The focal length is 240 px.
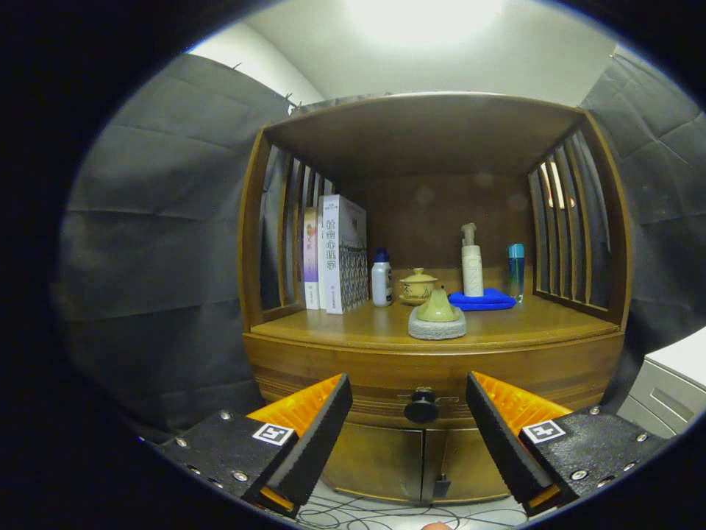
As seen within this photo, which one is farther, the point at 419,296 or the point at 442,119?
the point at 419,296

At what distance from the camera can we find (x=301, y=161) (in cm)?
47.9

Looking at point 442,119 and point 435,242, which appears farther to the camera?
point 435,242

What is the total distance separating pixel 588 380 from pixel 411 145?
22.00 inches

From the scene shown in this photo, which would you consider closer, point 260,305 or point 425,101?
point 425,101

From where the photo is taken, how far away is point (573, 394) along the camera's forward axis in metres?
0.17

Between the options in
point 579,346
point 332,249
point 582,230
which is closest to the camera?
point 579,346

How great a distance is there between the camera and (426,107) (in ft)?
0.93

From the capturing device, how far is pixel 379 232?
62.5cm

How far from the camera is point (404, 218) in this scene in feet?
1.98

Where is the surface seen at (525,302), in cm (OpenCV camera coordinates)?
(35.5, 9.0, 40.3)

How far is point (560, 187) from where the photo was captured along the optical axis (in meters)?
0.33

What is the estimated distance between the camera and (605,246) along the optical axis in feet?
0.67

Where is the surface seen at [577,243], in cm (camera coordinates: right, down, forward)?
(38.5, -5.1, 28.3)

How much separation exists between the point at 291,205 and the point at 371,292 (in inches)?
11.81

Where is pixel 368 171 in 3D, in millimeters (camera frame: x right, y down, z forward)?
(29, -272, 570)

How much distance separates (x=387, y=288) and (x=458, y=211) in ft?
0.97

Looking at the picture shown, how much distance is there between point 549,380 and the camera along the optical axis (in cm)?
18.4

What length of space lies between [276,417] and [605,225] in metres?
0.44

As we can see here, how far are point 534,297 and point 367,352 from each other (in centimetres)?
44.5

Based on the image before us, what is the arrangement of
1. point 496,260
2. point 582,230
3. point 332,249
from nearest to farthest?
point 582,230 → point 332,249 → point 496,260

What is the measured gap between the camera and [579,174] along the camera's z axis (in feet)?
0.79

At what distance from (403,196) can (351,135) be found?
0.878 feet
